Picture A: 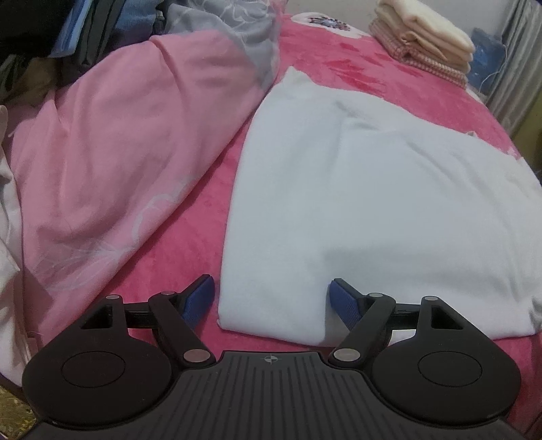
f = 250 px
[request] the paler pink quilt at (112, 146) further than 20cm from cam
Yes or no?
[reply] no
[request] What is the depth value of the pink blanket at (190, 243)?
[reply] 16.5cm
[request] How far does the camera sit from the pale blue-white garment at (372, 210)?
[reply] 18.8cm
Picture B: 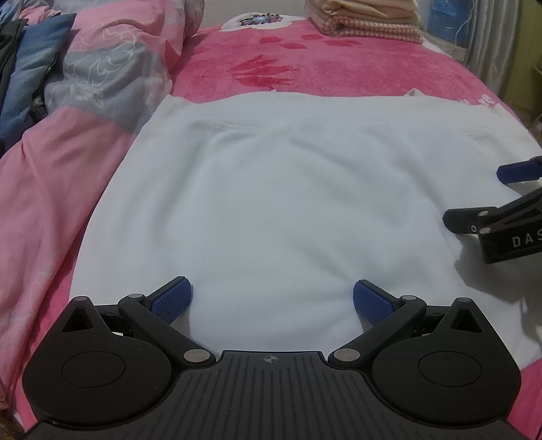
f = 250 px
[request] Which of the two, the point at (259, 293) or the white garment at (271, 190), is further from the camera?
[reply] the white garment at (271, 190)
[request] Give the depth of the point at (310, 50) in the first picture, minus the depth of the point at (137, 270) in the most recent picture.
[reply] 23.9cm
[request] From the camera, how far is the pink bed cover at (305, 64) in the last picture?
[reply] 32.7cm
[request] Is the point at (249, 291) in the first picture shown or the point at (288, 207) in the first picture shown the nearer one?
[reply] the point at (249, 291) in the first picture shown
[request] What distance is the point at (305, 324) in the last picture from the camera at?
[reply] 12.9cm
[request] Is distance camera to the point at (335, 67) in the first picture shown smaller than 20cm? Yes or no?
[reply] no
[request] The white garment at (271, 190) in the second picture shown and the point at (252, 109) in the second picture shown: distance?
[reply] 10.7cm
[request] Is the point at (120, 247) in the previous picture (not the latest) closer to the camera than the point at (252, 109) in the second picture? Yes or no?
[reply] yes
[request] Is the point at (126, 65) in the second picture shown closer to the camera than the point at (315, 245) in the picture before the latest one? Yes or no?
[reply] no
